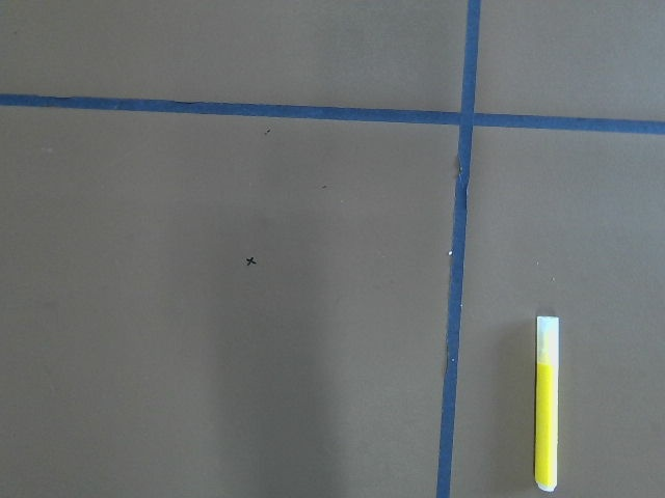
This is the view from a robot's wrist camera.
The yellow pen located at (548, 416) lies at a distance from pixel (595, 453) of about 5 cm.
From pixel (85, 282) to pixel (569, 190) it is 40 cm.
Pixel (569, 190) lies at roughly 38 cm from the camera.
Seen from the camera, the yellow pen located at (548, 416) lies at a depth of 37 cm.
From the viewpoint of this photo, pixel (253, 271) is 39 cm away.
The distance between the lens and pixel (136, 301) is 40 cm.
